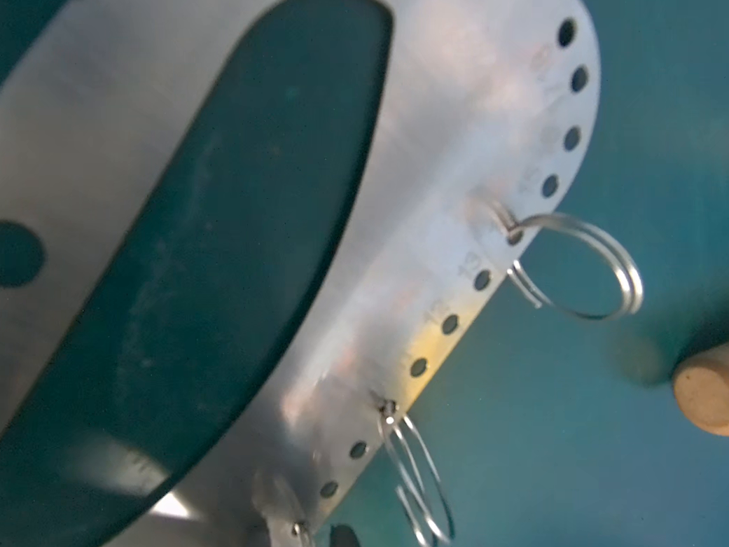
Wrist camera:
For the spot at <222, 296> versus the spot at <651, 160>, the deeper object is the spot at <651, 160>.
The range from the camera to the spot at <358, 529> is 107 millimeters.
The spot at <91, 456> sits 65 millimeters from the camera.
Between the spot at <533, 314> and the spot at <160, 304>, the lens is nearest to the spot at <160, 304>.
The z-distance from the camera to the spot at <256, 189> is 64 millimeters.
